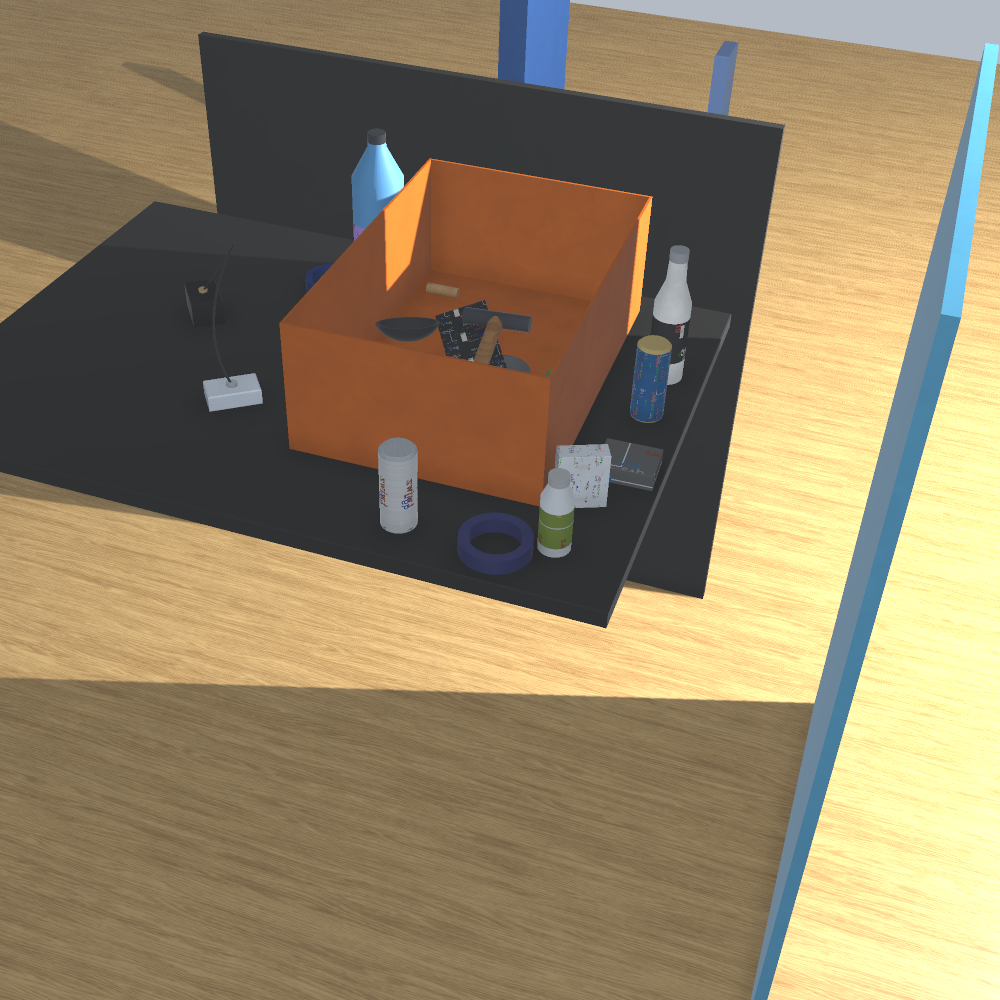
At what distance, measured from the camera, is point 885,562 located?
155.1 cm

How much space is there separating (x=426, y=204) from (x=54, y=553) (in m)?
1.400

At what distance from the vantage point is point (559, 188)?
2284 mm

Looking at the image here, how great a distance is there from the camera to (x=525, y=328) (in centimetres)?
213.9

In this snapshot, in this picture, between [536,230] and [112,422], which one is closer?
[112,422]

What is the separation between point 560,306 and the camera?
2.376 meters

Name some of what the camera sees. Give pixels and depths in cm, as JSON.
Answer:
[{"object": "box", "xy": [586, 472], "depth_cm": 188.9}]

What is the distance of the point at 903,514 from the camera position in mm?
1505

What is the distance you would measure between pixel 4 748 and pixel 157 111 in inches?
129.67

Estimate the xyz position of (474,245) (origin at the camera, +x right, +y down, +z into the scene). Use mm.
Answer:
(-46, -459, 2404)

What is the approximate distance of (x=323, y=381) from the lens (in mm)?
1921

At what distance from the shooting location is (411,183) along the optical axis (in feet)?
7.420

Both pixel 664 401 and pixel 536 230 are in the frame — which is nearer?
pixel 664 401

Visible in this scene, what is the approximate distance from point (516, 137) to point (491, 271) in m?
0.338

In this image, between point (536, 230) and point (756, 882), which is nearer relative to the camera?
point (536, 230)

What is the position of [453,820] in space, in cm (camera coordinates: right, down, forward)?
(-9.1, 62.5, 259.8)

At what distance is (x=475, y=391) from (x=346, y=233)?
1.133 m

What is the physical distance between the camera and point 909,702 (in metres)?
2.886
